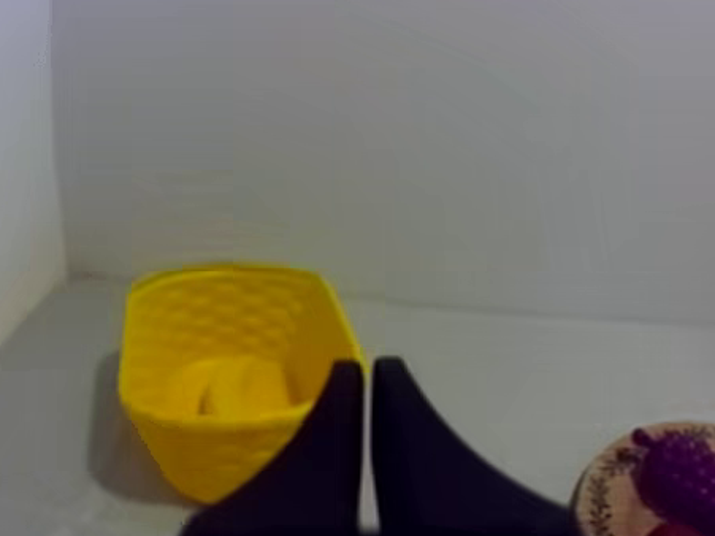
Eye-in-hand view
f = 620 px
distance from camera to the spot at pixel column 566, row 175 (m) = 0.72
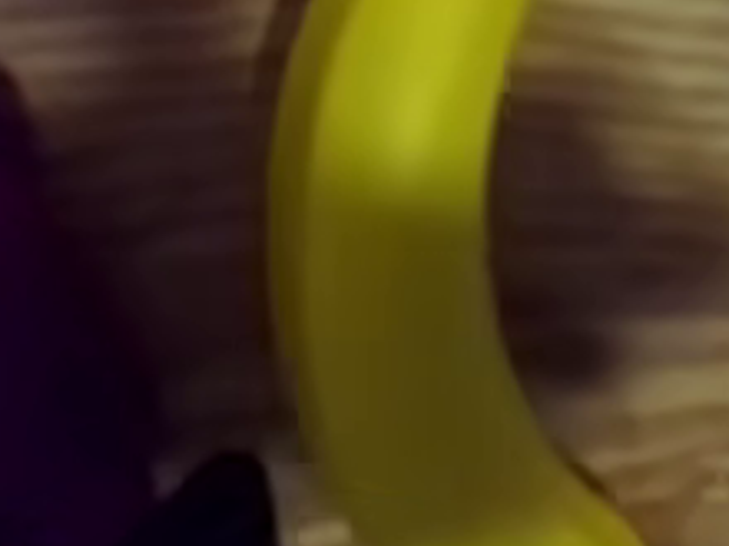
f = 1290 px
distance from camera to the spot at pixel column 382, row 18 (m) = 0.18
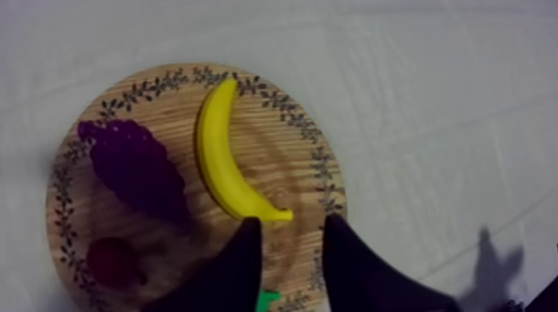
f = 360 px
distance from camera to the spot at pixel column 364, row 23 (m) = 0.47
